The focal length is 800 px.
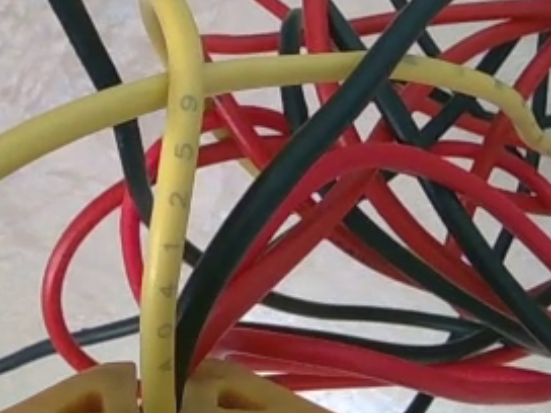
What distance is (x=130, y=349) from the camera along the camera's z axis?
0.279 meters

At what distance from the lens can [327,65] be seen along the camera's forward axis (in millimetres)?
86

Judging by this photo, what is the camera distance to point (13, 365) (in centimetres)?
29.6

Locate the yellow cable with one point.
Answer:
(161, 201)

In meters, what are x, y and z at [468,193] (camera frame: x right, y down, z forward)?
(0.024, -0.002, 0.106)

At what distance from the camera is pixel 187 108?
2.63 inches

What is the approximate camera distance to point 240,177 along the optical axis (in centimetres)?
26.0

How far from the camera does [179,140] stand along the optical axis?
0.218 ft

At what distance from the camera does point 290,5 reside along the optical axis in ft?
0.821

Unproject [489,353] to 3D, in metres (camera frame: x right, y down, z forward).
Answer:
(0.036, 0.024, 0.146)

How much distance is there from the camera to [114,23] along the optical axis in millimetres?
283

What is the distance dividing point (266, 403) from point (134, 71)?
213mm
